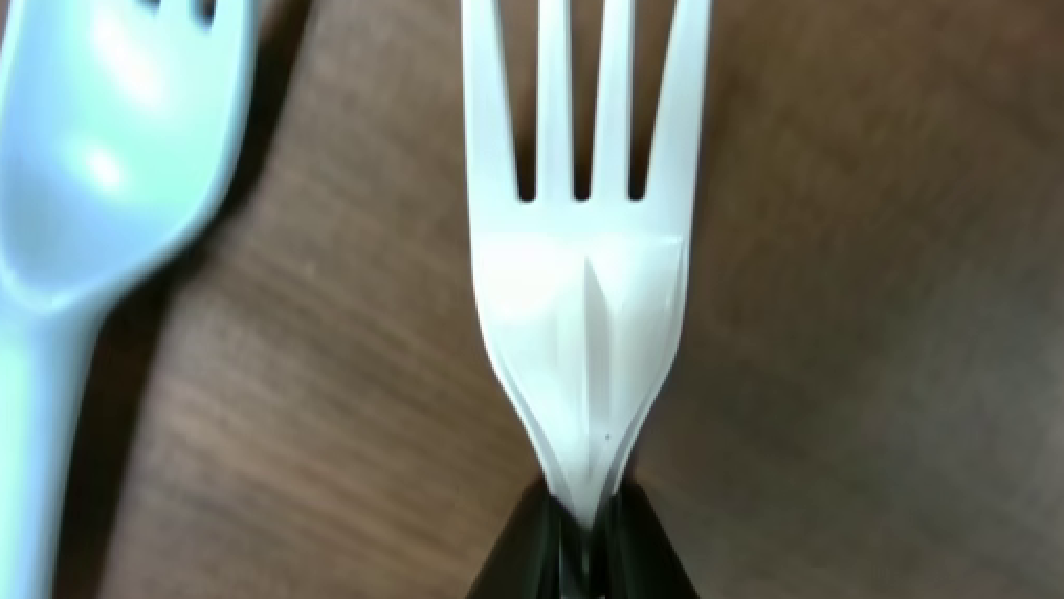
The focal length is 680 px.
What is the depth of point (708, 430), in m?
0.10
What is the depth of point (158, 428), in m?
0.09
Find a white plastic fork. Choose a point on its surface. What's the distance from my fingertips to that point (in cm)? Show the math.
Where the fingertips would meet: at (582, 516), depth ≈ 9.5 cm
White plastic fork: at (577, 260), depth ≈ 8.4 cm
Forward = object depth - fingertip depth = 8.4 - 9.5 = -1.1 cm
Right of the fingertips ≈ -0.1 cm
Down from the fingertips ≈ -3.6 cm
Straight-line distance = √(forward² + right² + down²) = √((-1.1)² + (-0.1)² + (-3.6)²) = 3.8 cm
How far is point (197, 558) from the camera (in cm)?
9.8
